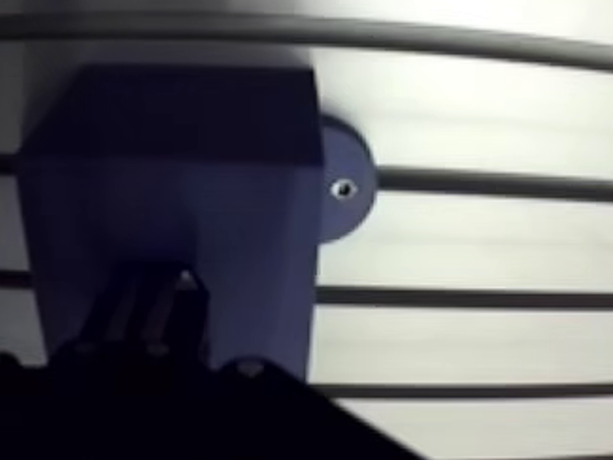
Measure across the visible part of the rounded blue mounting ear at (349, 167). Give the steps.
Real span ≈ 3.6 cm
Edges: (348, 233), (350, 127)
Span in pixels = √((350 - 348)² + (233 - 127)²) = 106 px
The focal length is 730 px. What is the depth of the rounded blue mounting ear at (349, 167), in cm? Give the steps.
Distance from the camera = focal length · real span / span in pixels = 730 · 3.6 / 106 = 24.8 cm
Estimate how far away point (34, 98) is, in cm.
22.9
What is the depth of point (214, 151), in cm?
17.1
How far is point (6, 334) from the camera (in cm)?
28.3
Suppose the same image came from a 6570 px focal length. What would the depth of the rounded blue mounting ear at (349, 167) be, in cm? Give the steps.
Distance from the camera = focal length · real span / span in pixels = 6570 · 3.6 / 106 = 223.1 cm
